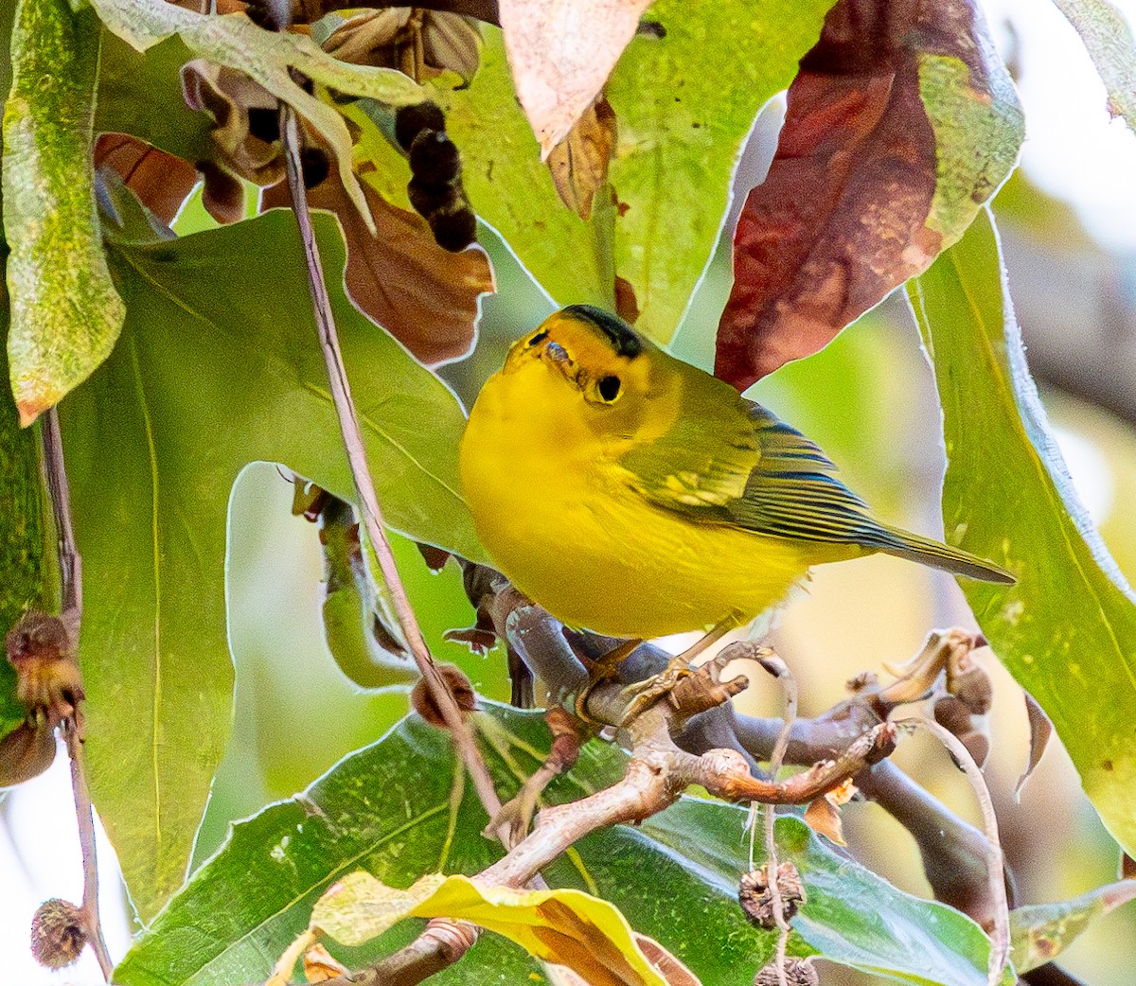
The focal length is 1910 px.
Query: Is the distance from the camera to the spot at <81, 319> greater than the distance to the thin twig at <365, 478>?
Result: No.
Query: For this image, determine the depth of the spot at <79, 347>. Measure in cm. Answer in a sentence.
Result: It's about 29.9 centimeters away.
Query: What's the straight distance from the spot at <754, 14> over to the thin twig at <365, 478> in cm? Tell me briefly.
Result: Roughly 11.9 centimeters in a straight line.
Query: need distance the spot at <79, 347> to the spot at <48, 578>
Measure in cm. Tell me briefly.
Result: About 7.3 centimeters.
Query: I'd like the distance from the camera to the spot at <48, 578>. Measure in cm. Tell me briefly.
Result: Approximately 35.8 centimeters.
